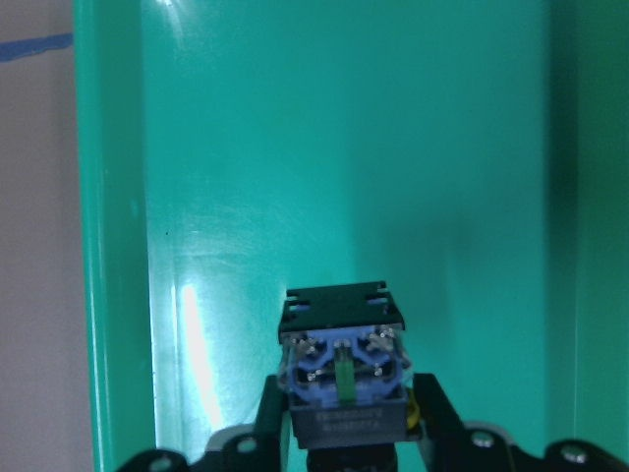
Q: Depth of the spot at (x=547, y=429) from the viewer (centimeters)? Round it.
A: 22 centimeters
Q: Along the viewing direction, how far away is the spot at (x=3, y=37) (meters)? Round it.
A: 0.23 meters
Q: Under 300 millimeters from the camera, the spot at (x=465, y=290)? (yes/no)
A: Yes
